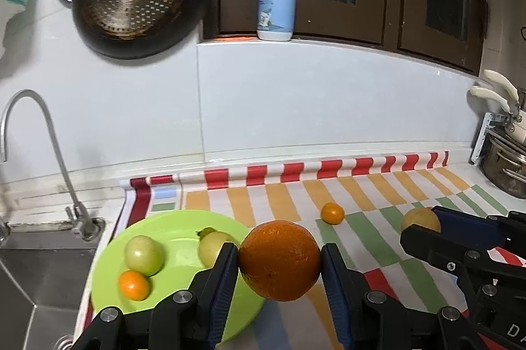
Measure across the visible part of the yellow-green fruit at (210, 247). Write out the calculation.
Physical size: about 4.2 cm
Opposite edges: (199, 260), (225, 232)
Size in the image = sqrt((225 - 199)^2 + (260 - 232)^2) = 38 px
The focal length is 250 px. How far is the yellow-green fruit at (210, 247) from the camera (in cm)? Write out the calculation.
Distance from the camera = focal length * physical size / size in the image = 250 * 4.2 / 38 = 27.6 cm
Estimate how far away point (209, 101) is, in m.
0.376
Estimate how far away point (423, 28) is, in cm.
43.9
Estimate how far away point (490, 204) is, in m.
0.405
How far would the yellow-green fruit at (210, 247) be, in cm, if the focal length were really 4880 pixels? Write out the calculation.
Distance from the camera = focal length * physical size / size in the image = 4880 * 4.2 / 38 = 539.4 cm
